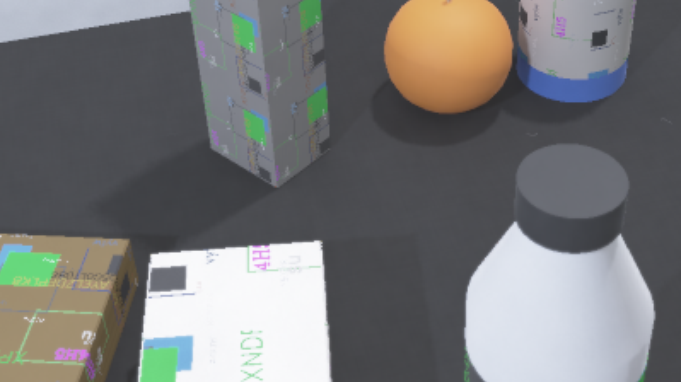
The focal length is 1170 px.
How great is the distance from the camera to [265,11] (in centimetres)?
49.1

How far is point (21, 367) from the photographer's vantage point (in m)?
0.450

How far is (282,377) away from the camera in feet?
1.338

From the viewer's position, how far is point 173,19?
666 millimetres

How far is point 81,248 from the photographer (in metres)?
0.495

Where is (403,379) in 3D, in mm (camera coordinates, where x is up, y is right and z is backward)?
(-74, 25, -470)

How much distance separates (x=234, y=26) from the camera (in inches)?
19.94

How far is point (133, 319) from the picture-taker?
1.642 ft

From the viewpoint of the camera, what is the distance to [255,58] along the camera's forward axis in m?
0.509

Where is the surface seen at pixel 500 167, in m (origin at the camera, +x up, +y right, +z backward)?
(0.011, 0.077, -0.560)

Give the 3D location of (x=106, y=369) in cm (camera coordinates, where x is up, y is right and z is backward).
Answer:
(-7.0, -9.3, -47.7)

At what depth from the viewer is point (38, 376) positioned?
1.465ft
